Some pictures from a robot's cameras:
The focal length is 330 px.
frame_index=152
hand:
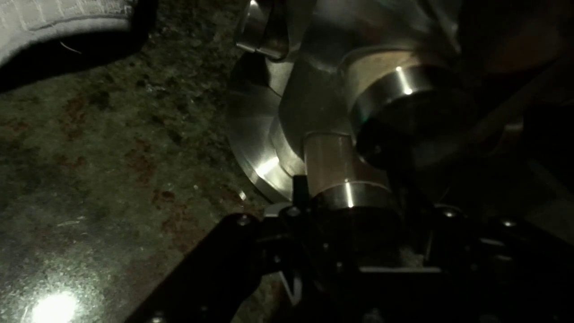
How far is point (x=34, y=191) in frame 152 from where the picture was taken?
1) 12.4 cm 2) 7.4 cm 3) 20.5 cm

3

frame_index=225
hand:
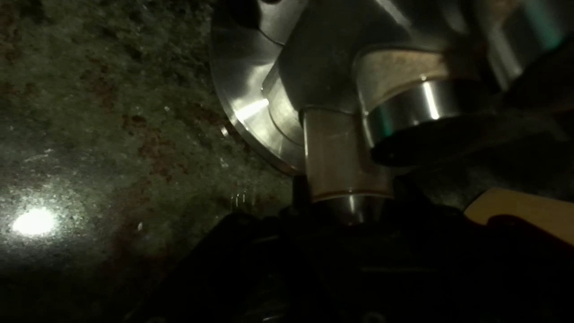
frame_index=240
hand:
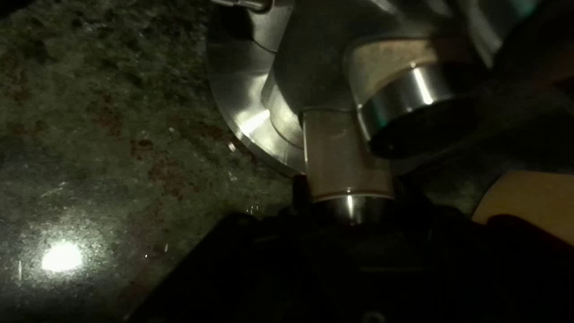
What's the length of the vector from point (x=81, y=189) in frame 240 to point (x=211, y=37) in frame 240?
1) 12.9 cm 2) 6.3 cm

1

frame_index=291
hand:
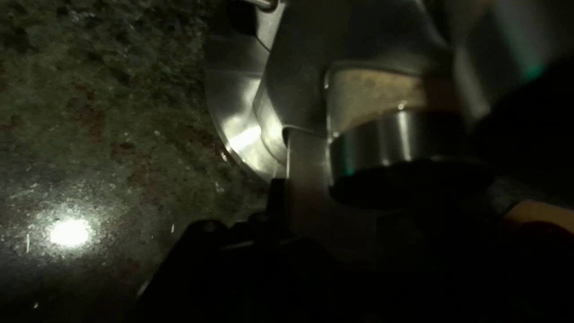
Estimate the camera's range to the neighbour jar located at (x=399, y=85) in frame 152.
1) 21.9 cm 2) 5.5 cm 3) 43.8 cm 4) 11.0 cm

4

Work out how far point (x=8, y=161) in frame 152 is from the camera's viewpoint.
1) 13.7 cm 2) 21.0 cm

2

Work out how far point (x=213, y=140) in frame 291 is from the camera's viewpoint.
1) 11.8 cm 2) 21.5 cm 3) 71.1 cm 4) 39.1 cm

2

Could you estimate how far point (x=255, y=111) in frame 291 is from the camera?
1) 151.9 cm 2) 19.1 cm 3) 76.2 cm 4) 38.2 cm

2

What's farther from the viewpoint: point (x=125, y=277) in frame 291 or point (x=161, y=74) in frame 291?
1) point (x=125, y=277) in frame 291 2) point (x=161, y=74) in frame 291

2

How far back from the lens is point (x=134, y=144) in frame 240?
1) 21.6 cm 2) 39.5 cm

1

